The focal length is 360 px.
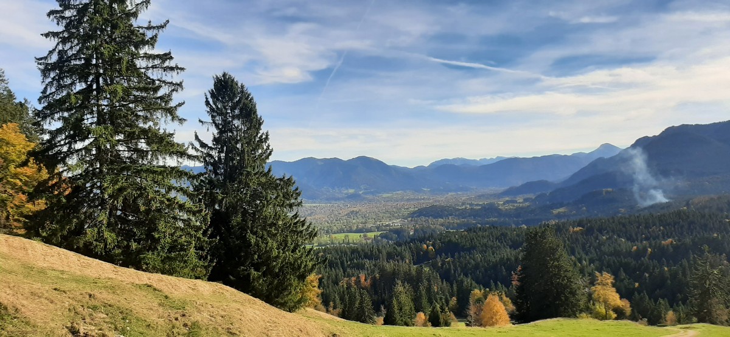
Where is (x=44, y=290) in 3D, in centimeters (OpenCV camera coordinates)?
(-1101, 419, 1231)

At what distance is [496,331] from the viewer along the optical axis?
32.1 meters

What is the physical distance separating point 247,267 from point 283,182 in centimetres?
753

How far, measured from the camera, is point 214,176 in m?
29.7

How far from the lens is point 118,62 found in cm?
2189

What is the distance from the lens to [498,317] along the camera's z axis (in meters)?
68.6

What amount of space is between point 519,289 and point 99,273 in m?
56.0

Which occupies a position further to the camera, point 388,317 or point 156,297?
point 388,317

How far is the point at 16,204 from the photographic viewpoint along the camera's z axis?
2883 cm

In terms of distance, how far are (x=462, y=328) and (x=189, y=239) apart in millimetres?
24225

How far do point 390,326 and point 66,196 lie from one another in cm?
2441

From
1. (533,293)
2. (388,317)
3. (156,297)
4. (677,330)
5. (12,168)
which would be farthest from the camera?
(388,317)

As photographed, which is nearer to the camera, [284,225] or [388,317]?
[284,225]

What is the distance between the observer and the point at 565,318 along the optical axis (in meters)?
43.0

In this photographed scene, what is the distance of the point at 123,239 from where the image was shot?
72.1ft

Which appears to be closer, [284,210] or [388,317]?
[284,210]

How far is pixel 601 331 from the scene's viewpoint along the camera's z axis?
3472 centimetres

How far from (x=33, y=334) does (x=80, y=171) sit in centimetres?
1402

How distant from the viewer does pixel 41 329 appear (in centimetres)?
1023

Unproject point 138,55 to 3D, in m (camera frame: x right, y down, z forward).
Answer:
(-14.14, -7.04, 22.39)

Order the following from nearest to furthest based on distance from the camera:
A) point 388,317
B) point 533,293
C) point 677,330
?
point 677,330 → point 533,293 → point 388,317

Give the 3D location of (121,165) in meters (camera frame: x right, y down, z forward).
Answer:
(-14.64, -0.20, 21.56)

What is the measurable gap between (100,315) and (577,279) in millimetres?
59512
